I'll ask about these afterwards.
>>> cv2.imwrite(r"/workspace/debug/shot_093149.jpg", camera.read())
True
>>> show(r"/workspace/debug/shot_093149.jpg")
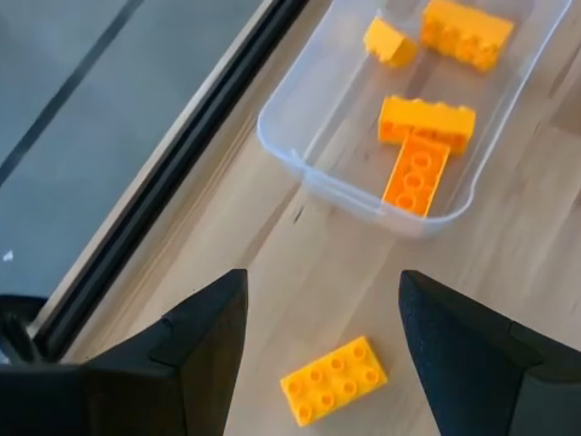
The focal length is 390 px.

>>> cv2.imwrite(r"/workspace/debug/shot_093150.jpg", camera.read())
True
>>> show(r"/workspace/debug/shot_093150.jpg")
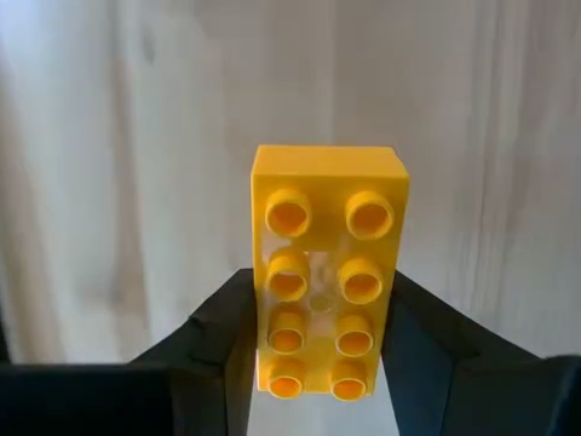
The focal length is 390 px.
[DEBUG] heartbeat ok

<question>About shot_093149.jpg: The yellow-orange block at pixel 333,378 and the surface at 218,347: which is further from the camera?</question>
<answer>the yellow-orange block at pixel 333,378</answer>
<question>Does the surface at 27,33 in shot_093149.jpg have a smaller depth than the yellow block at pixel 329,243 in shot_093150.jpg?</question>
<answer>nope</answer>
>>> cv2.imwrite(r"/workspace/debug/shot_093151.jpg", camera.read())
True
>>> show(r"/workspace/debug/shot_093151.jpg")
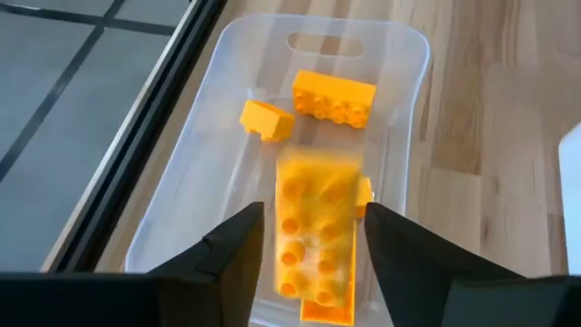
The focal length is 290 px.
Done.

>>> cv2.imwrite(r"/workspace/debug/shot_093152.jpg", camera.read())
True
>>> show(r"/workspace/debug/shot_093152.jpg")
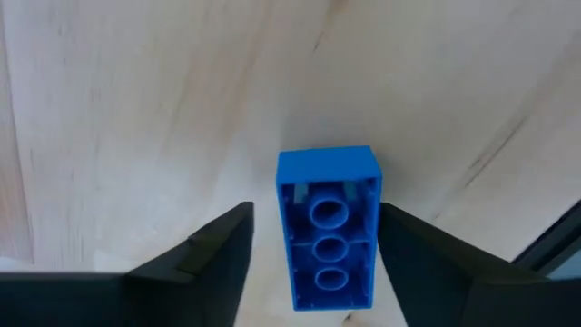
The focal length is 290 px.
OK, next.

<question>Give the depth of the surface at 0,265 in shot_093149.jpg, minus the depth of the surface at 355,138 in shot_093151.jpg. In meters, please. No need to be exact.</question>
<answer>1.20 meters</answer>
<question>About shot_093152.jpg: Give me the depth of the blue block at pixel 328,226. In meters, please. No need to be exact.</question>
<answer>0.09 meters</answer>
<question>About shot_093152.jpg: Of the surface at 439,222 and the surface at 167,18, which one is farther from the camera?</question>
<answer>the surface at 439,222</answer>
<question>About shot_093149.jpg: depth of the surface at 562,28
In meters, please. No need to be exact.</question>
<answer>0.31 meters</answer>
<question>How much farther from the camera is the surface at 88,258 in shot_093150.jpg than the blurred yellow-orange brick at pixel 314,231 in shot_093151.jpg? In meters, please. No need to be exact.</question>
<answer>0.08 meters</answer>
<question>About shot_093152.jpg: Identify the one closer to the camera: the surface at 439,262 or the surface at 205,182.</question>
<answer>the surface at 439,262</answer>
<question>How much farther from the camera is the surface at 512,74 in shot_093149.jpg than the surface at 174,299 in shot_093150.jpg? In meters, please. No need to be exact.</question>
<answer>0.12 meters</answer>
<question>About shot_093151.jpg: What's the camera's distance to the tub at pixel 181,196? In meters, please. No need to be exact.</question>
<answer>0.24 meters</answer>
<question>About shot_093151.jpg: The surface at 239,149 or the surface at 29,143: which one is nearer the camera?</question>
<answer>the surface at 239,149</answer>
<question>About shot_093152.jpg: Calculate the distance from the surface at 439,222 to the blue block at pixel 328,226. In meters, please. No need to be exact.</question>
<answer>0.07 meters</answer>
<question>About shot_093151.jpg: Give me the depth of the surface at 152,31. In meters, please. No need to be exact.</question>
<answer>1.59 meters</answer>
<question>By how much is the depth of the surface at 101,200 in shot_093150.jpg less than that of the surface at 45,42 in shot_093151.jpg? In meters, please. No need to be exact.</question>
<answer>1.46 meters</answer>
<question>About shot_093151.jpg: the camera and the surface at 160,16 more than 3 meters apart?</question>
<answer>nope</answer>
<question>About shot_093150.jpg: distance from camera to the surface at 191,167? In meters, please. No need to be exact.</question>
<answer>0.17 meters</answer>
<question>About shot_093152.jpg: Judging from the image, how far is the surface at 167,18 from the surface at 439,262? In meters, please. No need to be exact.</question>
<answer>0.11 meters</answer>
